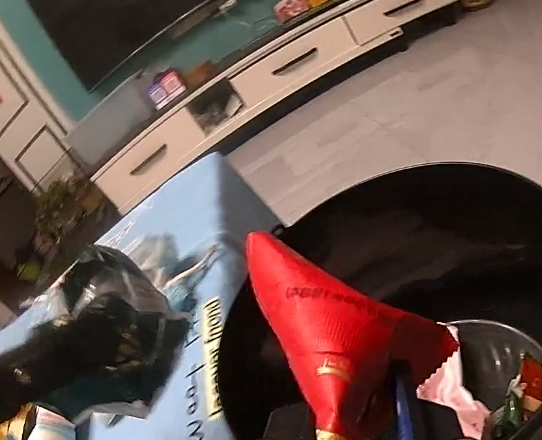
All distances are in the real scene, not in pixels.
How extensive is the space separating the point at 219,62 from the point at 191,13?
0.32m

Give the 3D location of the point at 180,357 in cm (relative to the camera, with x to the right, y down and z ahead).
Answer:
(-7.0, 9.8, 27.9)

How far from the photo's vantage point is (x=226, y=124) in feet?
6.22

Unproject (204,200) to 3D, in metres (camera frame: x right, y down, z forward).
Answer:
(-0.079, -0.024, 0.472)

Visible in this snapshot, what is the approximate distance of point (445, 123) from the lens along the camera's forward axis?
111.2cm

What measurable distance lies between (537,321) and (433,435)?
0.26 metres

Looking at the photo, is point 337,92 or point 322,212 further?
point 337,92

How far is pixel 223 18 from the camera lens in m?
1.91

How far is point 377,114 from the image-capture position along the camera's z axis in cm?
141.1

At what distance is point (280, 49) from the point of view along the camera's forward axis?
1758 mm

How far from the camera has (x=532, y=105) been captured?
940mm

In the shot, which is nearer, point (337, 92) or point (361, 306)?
point (361, 306)

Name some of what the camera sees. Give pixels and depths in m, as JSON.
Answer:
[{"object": "pink scrap", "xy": [453, 387], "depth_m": 0.251}, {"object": "red wrapper", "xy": [333, 332], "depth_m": 0.097}]

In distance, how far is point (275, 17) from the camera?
1937 mm

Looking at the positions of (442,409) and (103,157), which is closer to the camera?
(442,409)

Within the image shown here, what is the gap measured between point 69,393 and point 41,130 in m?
2.37

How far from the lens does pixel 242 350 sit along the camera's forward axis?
0.813 feet

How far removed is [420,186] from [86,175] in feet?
6.72
